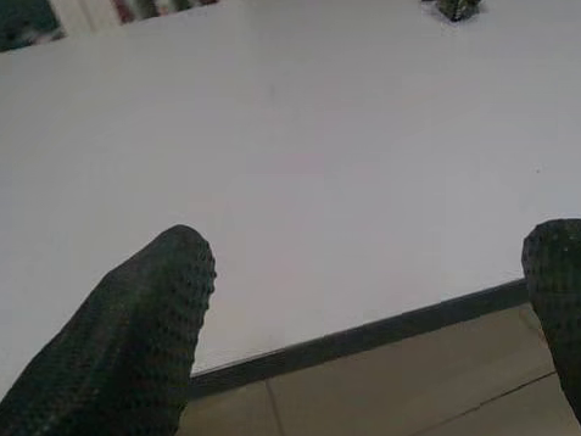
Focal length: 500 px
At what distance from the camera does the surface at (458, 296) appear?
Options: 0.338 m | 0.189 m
0.189 m

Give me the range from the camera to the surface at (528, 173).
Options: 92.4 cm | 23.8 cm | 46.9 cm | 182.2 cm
23.8 cm

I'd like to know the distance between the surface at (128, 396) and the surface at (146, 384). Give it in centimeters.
0.5 cm

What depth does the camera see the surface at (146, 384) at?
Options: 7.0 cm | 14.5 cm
7.0 cm

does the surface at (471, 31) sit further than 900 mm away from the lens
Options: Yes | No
No

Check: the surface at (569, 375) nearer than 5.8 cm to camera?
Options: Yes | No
No

